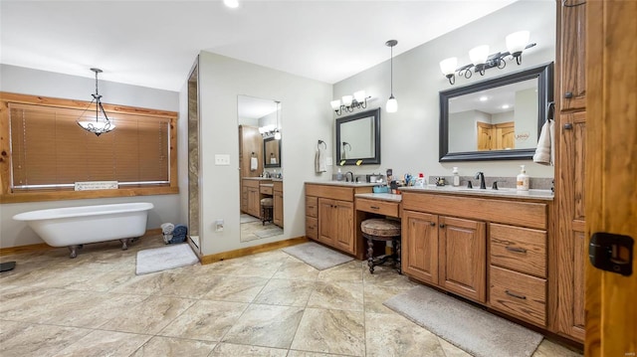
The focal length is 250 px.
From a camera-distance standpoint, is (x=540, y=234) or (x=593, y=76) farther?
(x=540, y=234)

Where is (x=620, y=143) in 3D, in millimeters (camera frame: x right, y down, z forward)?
(614, -71, 512)

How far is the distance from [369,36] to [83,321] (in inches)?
143

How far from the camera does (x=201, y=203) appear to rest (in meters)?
3.11

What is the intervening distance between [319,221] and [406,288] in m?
1.54

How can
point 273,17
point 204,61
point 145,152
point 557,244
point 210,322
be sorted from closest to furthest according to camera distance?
point 557,244 → point 210,322 → point 273,17 → point 204,61 → point 145,152

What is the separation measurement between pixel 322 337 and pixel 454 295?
4.13 feet

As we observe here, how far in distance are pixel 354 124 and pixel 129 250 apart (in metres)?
3.73

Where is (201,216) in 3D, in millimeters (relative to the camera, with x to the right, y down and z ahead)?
(-1438, 465, 3100)

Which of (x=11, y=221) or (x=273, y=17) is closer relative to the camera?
(x=273, y=17)

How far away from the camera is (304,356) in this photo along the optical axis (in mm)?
1543

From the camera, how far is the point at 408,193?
242cm

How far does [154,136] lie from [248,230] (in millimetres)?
2594

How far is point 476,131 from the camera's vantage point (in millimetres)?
2502

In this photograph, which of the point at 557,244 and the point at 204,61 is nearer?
the point at 557,244

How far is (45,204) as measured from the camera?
362cm

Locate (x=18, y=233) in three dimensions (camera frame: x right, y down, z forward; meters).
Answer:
(-4.11, 0.75, 3.45)

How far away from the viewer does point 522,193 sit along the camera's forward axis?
1.81 metres

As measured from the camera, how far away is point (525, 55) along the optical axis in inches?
84.9

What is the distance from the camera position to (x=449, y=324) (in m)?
1.82

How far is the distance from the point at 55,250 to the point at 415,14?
17.8 feet

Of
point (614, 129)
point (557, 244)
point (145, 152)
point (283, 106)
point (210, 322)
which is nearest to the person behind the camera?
point (614, 129)

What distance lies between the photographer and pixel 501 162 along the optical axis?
2.32m
